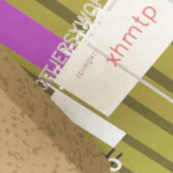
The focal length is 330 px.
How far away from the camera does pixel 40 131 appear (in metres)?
0.144

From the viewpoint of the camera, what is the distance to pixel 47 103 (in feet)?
0.517

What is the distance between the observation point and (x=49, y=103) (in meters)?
0.159

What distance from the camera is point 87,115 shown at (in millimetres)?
163

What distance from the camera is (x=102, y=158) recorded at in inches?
6.69

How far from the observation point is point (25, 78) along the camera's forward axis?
154 mm
